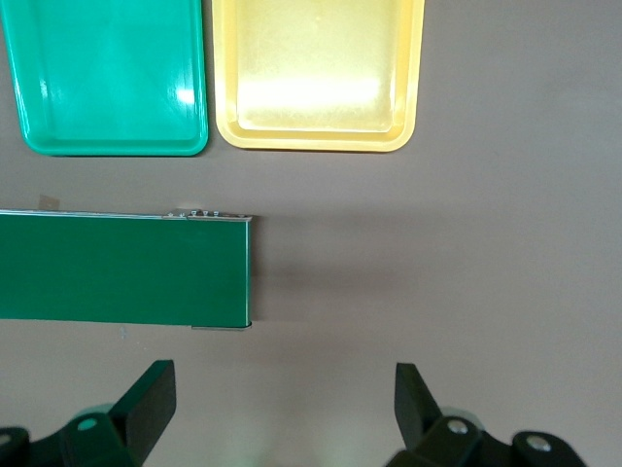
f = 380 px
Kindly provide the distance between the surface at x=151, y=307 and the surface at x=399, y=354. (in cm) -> ~38.4 centimetres
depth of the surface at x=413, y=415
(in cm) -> ~12.1 centimetres
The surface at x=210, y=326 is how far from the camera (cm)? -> ~52.2 centimetres
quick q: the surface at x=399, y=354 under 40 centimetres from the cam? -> No
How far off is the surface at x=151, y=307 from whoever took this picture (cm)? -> ~51.2 centimetres
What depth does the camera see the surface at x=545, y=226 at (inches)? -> ~22.0 inches
